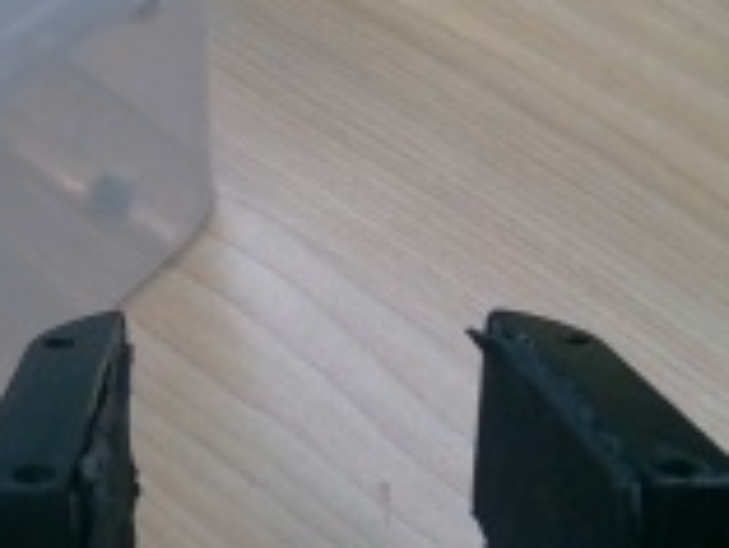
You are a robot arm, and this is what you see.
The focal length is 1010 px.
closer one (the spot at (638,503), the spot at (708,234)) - The spot at (638,503)
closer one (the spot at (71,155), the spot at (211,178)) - The spot at (71,155)
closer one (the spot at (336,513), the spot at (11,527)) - The spot at (11,527)
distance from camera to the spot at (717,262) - 10.5 inches
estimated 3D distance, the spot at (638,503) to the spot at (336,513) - 6.2 inches
